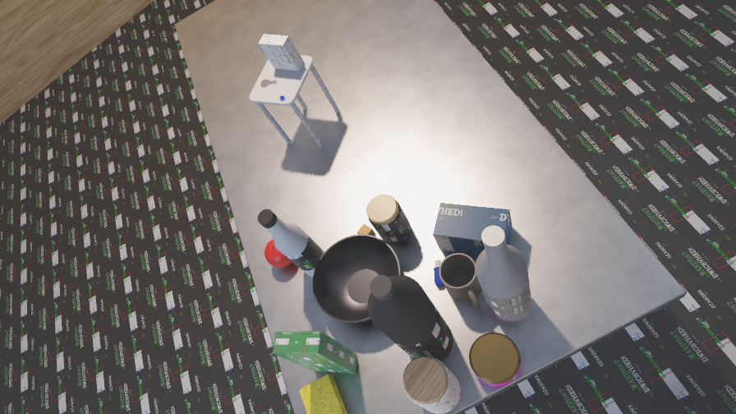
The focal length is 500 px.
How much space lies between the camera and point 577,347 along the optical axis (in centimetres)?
84.7

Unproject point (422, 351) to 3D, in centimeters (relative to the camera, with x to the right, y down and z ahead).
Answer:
(8.8, 23.3, 81.5)

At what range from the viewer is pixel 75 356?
197.8cm

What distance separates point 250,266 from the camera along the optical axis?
1131mm

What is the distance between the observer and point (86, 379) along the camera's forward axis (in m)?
1.910

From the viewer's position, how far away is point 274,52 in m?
1.079

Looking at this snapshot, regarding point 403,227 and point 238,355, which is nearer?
point 403,227

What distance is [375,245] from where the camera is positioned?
3.331 ft

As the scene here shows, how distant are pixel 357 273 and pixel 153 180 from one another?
161.3 centimetres

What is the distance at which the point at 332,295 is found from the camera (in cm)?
101.4

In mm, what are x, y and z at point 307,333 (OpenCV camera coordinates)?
(-98, 205, 815)

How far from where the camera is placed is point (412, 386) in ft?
2.561

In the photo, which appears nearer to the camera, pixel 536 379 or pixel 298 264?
pixel 298 264

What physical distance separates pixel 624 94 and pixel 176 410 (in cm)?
190.1

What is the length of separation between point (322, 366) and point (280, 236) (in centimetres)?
24.6

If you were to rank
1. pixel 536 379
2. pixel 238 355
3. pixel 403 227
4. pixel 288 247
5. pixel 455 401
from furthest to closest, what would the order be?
pixel 238 355, pixel 536 379, pixel 403 227, pixel 288 247, pixel 455 401

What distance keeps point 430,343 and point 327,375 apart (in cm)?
23.5

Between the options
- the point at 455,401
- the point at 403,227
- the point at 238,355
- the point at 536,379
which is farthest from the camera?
the point at 238,355

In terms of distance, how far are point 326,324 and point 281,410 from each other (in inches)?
30.17

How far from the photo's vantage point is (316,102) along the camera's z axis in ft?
4.274

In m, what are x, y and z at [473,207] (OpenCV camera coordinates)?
(0.197, 0.001, 0.943)

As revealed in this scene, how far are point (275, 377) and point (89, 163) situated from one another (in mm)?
1566

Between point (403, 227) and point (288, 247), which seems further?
point (403, 227)
